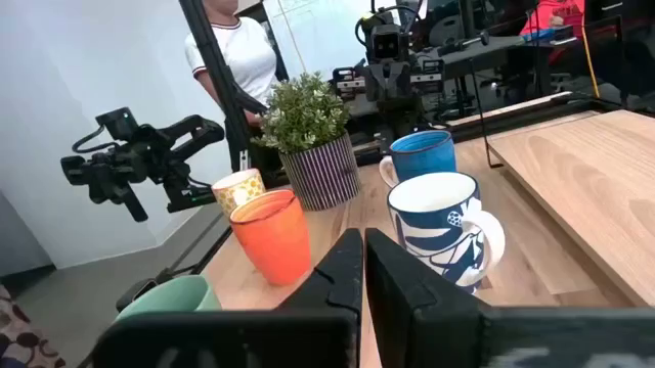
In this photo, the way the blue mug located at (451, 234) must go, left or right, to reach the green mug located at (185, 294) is left.
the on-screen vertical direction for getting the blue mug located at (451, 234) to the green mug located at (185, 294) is down
